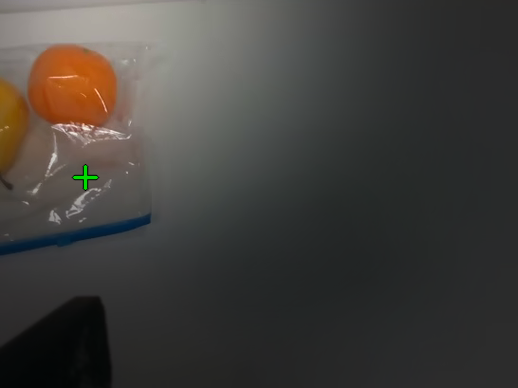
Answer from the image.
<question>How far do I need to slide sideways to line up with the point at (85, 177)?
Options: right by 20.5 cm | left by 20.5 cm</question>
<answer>left by 20.5 cm</answer>
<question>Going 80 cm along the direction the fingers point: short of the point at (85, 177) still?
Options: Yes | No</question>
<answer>No</answer>
